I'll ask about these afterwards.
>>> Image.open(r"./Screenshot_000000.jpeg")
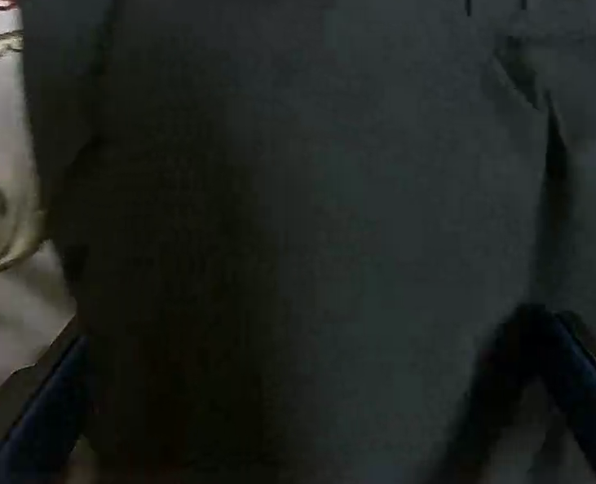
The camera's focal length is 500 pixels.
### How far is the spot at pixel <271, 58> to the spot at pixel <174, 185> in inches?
1.4 inches

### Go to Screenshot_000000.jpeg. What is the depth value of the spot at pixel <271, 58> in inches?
4.3 inches

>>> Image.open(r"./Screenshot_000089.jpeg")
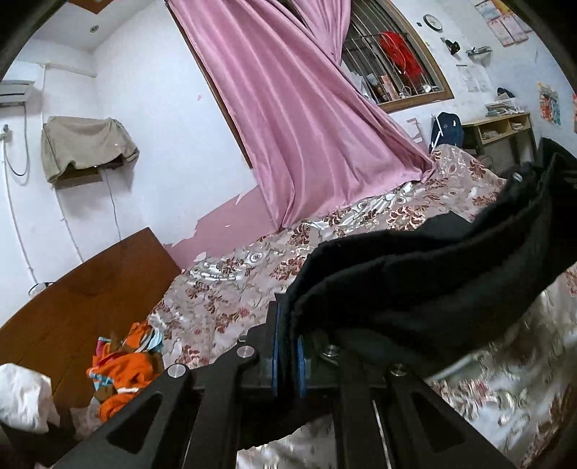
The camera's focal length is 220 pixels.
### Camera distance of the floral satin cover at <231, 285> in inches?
40.9 inches

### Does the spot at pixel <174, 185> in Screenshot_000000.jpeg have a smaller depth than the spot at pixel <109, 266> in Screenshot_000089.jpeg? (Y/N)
Y

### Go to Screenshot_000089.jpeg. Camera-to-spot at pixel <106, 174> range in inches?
44.8 inches

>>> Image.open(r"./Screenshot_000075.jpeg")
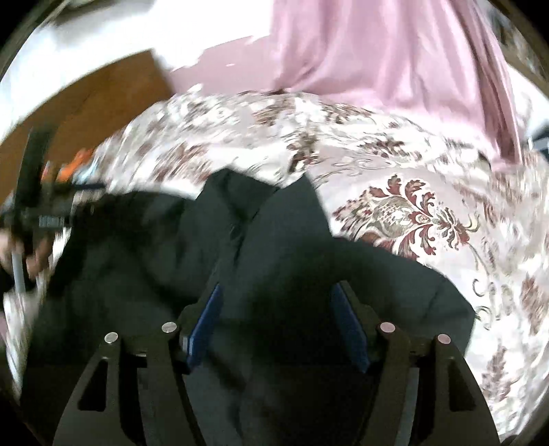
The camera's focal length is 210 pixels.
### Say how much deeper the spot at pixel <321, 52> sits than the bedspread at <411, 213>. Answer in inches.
14.8 inches

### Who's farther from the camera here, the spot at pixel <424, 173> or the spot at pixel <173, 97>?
the spot at pixel <173, 97>

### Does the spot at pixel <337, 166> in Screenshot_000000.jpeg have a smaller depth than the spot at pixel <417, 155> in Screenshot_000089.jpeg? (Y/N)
Y

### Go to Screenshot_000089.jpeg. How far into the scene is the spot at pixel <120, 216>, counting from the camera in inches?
46.9 inches

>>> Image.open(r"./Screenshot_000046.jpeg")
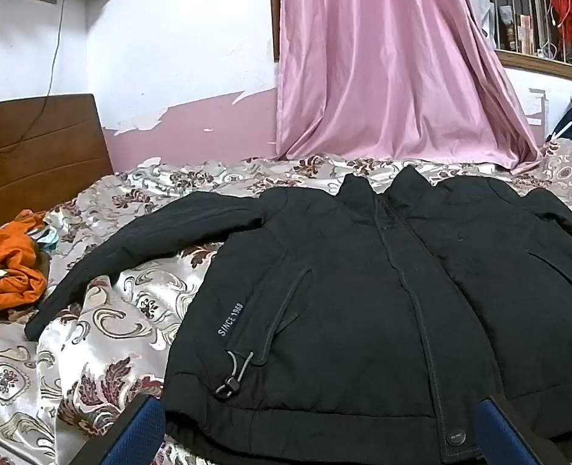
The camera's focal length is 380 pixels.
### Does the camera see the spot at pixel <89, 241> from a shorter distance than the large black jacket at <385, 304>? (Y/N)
N

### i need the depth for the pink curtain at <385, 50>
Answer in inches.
54.6 inches

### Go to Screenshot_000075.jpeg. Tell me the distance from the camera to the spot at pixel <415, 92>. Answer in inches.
20.9 inches

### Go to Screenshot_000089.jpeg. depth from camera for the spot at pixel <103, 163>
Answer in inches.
39.2 inches

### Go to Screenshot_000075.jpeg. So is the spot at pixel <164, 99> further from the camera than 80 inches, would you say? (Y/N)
N

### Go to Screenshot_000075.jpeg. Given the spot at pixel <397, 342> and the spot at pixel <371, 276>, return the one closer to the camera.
the spot at pixel <397, 342>

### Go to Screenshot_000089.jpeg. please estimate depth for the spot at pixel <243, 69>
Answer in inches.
39.7 inches

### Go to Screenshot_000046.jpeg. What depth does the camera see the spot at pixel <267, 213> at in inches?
24.0 inches

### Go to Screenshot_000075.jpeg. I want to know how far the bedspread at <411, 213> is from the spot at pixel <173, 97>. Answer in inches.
55.2 inches

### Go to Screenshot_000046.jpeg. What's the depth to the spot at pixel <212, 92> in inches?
61.4 inches

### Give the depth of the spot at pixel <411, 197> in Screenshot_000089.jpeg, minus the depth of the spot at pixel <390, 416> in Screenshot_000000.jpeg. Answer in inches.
34.9 inches

